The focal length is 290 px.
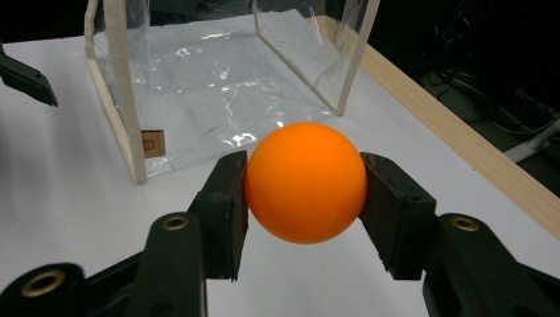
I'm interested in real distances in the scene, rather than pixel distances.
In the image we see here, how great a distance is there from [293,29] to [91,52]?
0.989 ft

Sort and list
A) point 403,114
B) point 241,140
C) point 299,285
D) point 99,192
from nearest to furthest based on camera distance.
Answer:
point 299,285 < point 99,192 < point 241,140 < point 403,114

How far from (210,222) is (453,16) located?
1902 millimetres

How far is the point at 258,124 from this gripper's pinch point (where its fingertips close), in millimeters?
229

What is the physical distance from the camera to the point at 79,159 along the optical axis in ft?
0.888

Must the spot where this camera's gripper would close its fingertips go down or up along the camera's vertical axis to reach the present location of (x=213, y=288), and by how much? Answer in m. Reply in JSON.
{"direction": "down", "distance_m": 0.094}

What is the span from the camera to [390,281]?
0.799ft

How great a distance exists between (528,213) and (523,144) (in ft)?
4.411

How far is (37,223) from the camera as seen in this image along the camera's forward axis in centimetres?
22.9

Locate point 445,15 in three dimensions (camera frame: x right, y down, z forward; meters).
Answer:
(0.872, -0.748, 1.493)

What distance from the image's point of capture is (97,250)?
0.734ft

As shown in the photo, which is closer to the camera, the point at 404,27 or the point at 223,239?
the point at 223,239

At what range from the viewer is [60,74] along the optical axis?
33.4cm

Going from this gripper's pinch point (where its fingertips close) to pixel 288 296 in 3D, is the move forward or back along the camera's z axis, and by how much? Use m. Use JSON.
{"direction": "forward", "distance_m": 0.112}

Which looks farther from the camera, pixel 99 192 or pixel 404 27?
pixel 404 27

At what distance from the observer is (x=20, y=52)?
0.345 m

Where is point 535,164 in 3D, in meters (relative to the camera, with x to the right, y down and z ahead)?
(1.204, 0.031, 1.339)

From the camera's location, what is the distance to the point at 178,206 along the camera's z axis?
10.11 inches

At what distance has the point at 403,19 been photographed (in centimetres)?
143.4

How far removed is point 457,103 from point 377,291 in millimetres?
1619

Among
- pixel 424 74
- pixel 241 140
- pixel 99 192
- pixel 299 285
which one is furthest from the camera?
pixel 424 74

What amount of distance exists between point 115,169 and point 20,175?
0.076m

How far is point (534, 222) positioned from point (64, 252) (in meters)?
0.449

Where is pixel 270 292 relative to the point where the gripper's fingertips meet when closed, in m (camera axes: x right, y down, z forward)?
(-0.016, 0.099, 0.112)

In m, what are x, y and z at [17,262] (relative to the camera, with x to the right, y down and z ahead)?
(-0.193, 0.077, 0.210)

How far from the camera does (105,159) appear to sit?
0.275 m

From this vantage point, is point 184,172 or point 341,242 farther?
point 184,172
